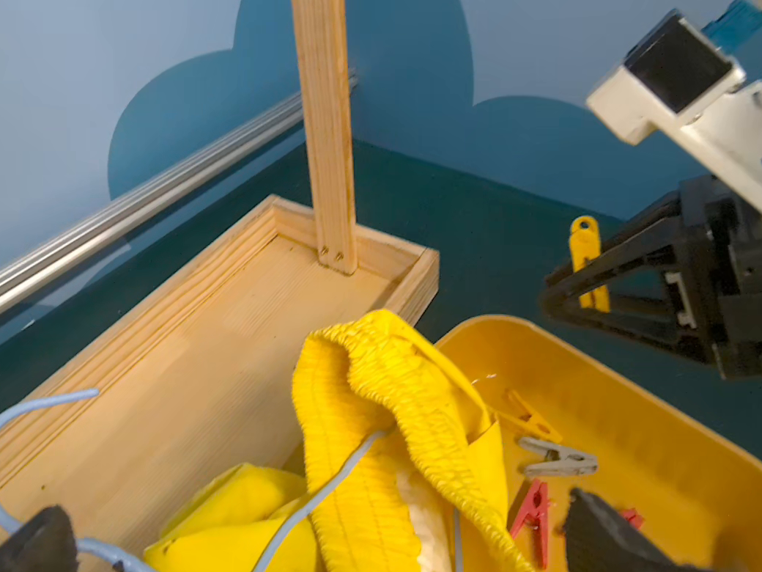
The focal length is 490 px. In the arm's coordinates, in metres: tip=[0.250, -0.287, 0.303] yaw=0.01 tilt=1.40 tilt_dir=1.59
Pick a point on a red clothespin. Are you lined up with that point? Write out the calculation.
Red clothespin: at (532, 517)
Going straight down, the gripper lands: below the picture
Offset right in the picture ≈ 0.130 m
Offset up in the picture ≈ 0.123 m
Picture right, in the arm's axes = (cos(yaw), sin(yaw)) = (cos(0.01), sin(0.01)) = (1.000, 0.010)
Picture up, in the arm's axes = (-sin(yaw), cos(yaw)) = (-0.010, 1.000)
Move = offset right × picture right + offset up × picture up = 0.130 × (1.000, 0.010) + 0.123 × (-0.010, 1.000) = (0.129, 0.124) m
Target = tip + move = (0.250, -0.287) + (0.129, 0.124) = (0.379, -0.163) m
Distance to move = √(0.129² + 0.124²) = 0.179 m
Lined up (within 0.02 m)? 0.179 ≥ 0.02, so no
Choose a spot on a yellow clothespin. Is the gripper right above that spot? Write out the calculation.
Yellow clothespin: at (585, 245)
Going straight down, the gripper lands: below the picture
Offset right in the picture ≈ 0.144 m
Offset up in the picture ≈ 0.168 m
Picture right, in the arm's axes = (cos(yaw), sin(yaw)) = (cos(0.01), sin(0.01)) = (1.000, 0.010)
Picture up, in the arm's axes = (-sin(yaw), cos(yaw)) = (-0.010, 1.000)
Move = offset right × picture right + offset up × picture up = 0.144 × (1.000, 0.010) + 0.168 × (-0.010, 1.000) = (0.142, 0.169) m
Target = tip + move = (0.250, -0.287) + (0.142, 0.169) = (0.392, -0.118) m
Distance to move = √(0.142² + 0.169²) = 0.221 m
Lined up (within 0.02 m)? 0.221 ≥ 0.02, so no
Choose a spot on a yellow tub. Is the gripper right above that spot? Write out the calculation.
Yellow tub: at (727, 520)
Going straight down, the gripper lands: below the picture
Offset right in the picture ≈ 0.255 m
Offset up in the picture ≈ 0.109 m
Picture right, in the arm's axes = (cos(yaw), sin(yaw)) = (cos(0.01), sin(0.01)) = (1.000, 0.010)
Picture up, in the arm's axes = (-sin(yaw), cos(yaw)) = (-0.010, 1.000)
Move = offset right × picture right + offset up × picture up = 0.255 × (1.000, 0.010) + 0.109 × (-0.010, 1.000) = (0.254, 0.112) m
Target = tip + move = (0.250, -0.287) + (0.254, 0.112) = (0.504, -0.175) m
Distance to move = √(0.254² + 0.112²) = 0.278 m
Lined up (within 0.02 m)? 0.278 ≥ 0.02, so no
